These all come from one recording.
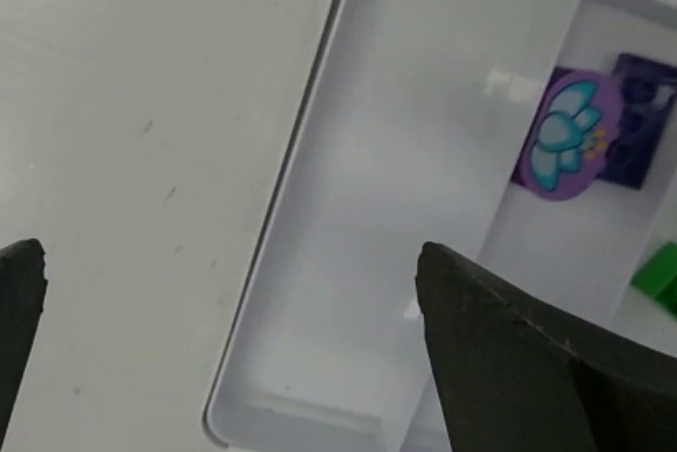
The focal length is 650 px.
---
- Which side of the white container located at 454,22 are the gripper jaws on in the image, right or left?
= left
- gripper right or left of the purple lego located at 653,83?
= left
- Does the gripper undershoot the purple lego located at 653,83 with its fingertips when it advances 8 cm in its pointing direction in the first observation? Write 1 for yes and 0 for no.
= 1
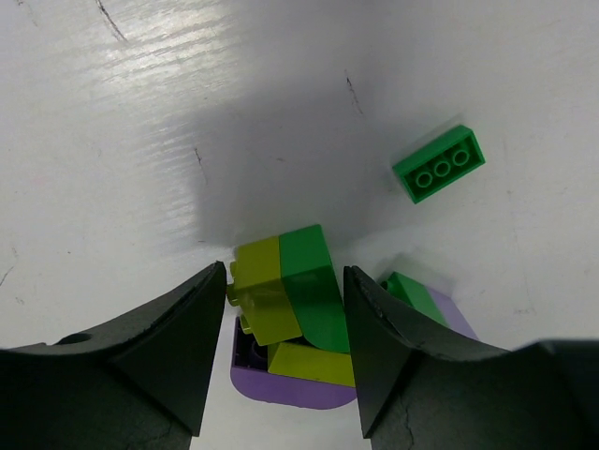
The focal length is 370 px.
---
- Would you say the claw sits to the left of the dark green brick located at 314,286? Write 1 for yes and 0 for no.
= 1
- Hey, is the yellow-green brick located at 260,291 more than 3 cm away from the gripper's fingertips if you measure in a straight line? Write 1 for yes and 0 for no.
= 0
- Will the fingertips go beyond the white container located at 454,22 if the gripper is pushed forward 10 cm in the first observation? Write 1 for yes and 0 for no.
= 0
